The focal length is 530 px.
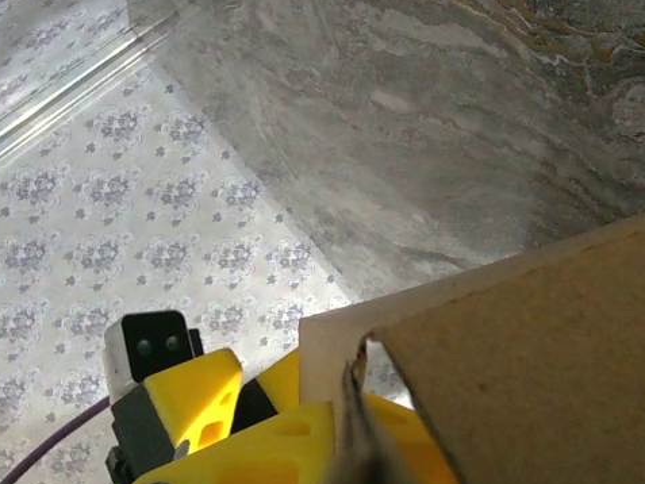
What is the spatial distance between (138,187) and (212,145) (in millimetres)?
115

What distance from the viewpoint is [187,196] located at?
2.375 ft

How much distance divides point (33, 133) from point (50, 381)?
316mm

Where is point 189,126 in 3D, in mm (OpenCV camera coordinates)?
(-182, -160, 725)

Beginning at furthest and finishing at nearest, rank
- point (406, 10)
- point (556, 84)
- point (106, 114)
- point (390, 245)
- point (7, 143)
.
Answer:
1. point (106, 114)
2. point (7, 143)
3. point (390, 245)
4. point (406, 10)
5. point (556, 84)

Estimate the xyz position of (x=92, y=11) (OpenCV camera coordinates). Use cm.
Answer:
(-24.6, -24.7, 55.7)

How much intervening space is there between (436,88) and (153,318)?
205 millimetres

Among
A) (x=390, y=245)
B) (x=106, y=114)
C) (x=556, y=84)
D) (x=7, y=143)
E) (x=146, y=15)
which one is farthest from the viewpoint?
(x=106, y=114)

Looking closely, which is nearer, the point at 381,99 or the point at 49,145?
the point at 381,99

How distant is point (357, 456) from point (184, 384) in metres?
0.17

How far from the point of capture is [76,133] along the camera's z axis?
0.68 m

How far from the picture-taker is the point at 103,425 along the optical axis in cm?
69.6

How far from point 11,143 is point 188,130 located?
0.22 m

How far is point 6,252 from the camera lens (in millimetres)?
663

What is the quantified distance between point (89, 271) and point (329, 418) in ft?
2.23

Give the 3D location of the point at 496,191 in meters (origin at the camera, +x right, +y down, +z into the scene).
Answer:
(0.092, -0.027, 0.277)

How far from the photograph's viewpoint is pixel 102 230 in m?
0.69

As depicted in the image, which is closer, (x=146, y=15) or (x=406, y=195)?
(x=406, y=195)

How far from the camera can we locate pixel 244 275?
2.449 ft

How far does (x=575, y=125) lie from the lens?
19.9cm

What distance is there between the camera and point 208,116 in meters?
0.69

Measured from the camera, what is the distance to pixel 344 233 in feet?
1.90

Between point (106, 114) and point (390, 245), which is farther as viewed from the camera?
point (106, 114)
